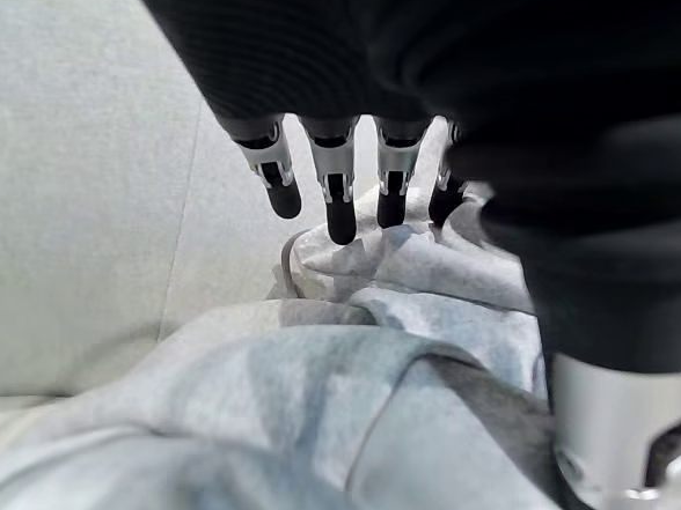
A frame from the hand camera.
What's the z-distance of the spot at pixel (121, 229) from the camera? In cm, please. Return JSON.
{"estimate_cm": 24.3}
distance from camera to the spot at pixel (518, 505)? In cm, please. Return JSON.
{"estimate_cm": 7.4}
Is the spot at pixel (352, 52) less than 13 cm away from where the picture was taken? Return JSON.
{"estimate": true}
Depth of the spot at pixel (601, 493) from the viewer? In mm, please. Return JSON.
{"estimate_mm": 71}
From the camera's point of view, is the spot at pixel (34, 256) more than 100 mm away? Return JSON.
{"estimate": true}
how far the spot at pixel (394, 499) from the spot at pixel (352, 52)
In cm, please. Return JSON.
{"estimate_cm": 9.9}
